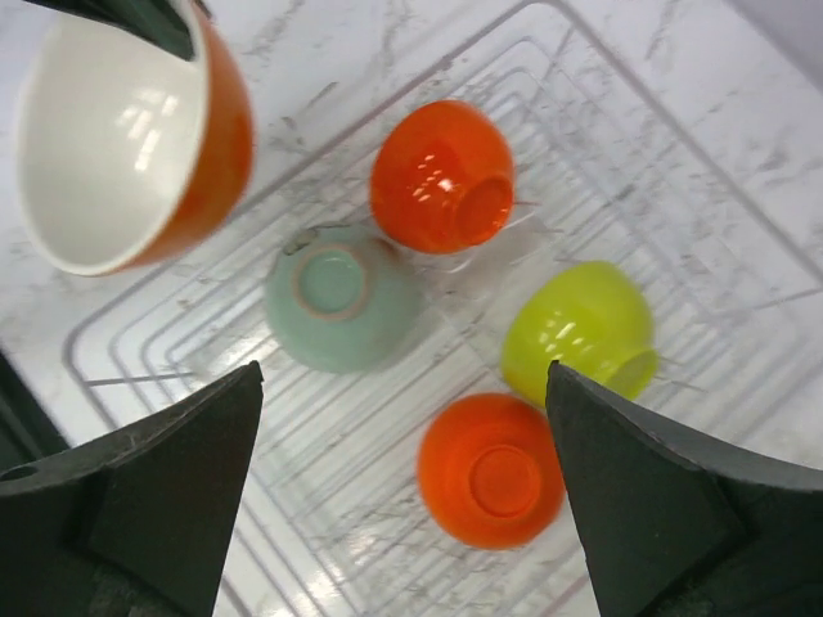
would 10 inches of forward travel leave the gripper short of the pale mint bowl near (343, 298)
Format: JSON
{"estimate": false}

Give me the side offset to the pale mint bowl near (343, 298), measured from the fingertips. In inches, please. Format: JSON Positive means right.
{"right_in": -1.6}

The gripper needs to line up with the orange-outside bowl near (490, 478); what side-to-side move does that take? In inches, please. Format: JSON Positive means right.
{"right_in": 2.1}

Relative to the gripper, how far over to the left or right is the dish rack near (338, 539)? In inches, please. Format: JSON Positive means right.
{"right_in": -2.1}

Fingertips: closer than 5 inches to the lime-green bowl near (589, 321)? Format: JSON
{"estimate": false}

